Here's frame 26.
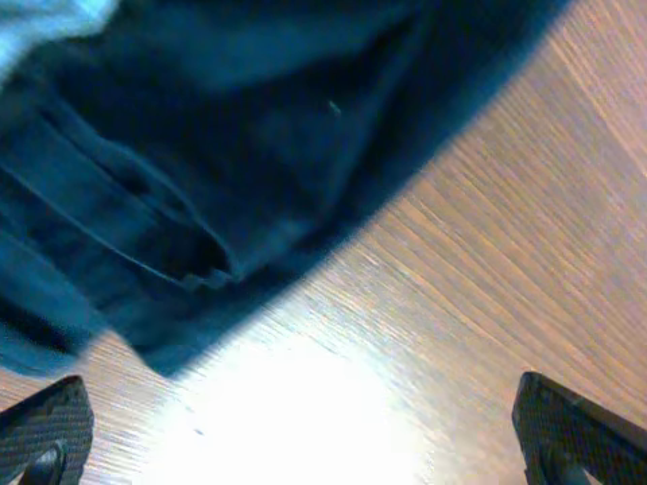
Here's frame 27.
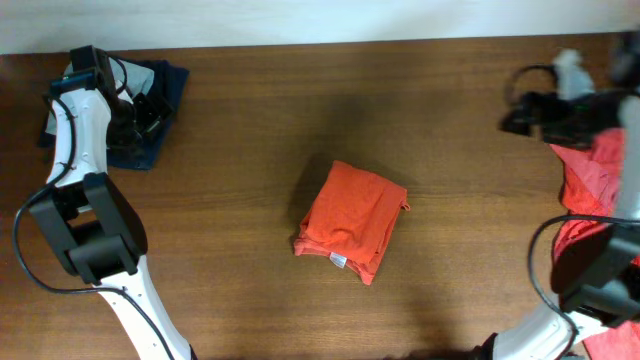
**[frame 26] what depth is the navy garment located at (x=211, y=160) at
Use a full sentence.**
The estimated depth of the navy garment located at (x=211, y=160) from the camera is 4.1 inches.

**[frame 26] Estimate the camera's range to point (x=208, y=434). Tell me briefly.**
Point (x=208, y=434) appears at a camera distance of 7.0 inches.

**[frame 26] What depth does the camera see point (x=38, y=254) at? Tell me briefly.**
The distance between the lens and point (x=38, y=254) is 4.1 inches.

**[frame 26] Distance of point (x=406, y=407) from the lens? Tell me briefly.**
The distance between the lens and point (x=406, y=407) is 8.3 inches.

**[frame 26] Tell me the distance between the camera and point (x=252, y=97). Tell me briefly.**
The range from the camera to point (x=252, y=97) is 4.2 inches.

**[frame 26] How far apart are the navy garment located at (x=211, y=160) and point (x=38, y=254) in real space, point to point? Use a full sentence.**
The direct distance between the navy garment located at (x=211, y=160) and point (x=38, y=254) works out to 1.9 inches.

